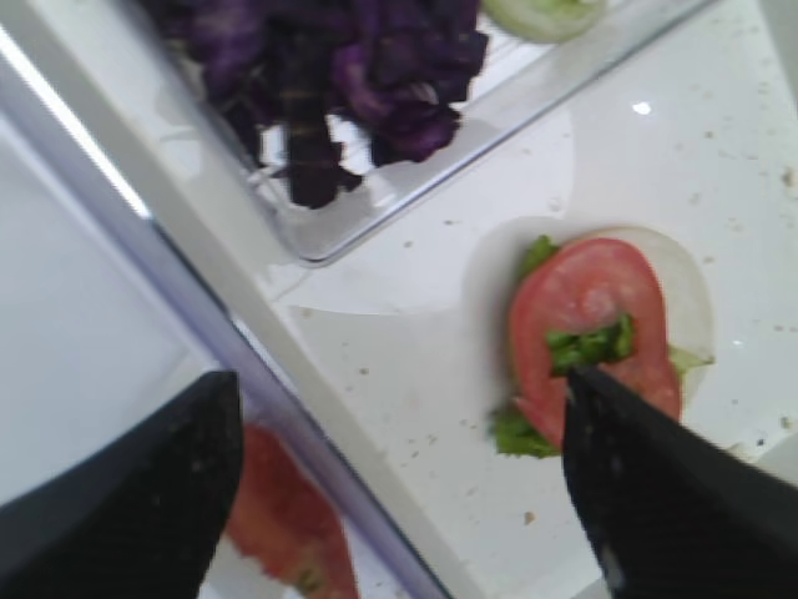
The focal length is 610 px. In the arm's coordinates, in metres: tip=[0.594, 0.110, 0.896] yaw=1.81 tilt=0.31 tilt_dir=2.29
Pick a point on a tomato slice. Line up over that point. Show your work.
Tomato slice: at (283, 524)
Where the gripper would land: (317, 279)
Error right in the picture ≈ -0.020 m
Error up in the picture ≈ -0.064 m
Picture right, in the arm's axes = (cos(yaw), sin(yaw)) = (cos(1.81), sin(1.81)) = (-0.237, 0.972)
Picture up, in the arm's axes = (-sin(yaw), cos(yaw)) = (-0.972, -0.237)
Move = error right × picture right + error up × picture up = -0.020 × (-0.237, 0.972) + (-0.064) × (-0.972, -0.237) = (0.067, -0.004) m
Goal = tip + move = (0.594, 0.110) + (0.067, -0.004) = (0.661, 0.106) m
Distance to move = √(0.067² + (-0.004)²) = 0.067 m
Lined up before the move (within 0.02 m)? 0.067 ≥ 0.02, so no
